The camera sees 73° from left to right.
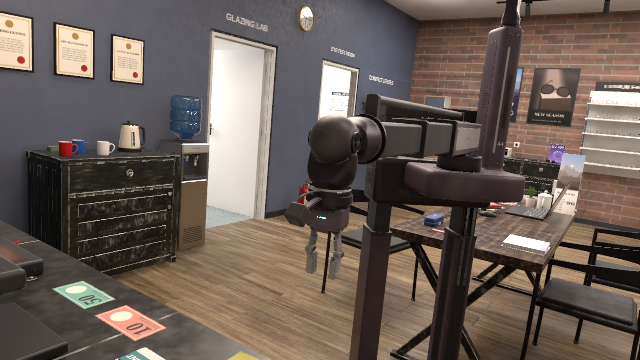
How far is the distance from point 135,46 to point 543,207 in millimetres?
3473

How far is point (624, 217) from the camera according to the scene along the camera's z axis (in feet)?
21.09

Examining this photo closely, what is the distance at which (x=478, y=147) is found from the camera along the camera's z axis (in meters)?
1.46

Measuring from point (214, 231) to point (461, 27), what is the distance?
5630 millimetres

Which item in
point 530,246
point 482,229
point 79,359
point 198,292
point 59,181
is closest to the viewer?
point 79,359

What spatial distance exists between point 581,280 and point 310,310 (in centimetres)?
276.2

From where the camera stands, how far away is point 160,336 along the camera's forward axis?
81.8cm

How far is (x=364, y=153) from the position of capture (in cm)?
65.8

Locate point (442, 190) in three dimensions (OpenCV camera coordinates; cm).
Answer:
(38.4, 3.3, 136.5)

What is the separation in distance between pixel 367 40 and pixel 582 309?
5.24 metres

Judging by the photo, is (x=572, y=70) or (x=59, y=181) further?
(x=572, y=70)

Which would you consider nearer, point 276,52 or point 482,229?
point 482,229

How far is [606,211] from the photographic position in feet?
21.49

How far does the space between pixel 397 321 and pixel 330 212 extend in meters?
2.53

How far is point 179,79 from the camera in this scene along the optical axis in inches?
157.33

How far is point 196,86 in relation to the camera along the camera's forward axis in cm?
416.4

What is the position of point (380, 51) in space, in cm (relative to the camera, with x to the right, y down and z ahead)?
(97.4, -206.8, 699.7)

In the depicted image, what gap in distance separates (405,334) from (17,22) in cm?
325.9

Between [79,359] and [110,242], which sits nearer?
[79,359]

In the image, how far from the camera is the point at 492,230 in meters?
2.50

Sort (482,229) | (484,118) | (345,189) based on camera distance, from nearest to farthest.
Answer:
1. (345,189)
2. (484,118)
3. (482,229)

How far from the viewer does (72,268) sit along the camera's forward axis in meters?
1.09

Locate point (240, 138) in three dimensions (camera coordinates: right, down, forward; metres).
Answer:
(-0.970, -0.506, 5.306)
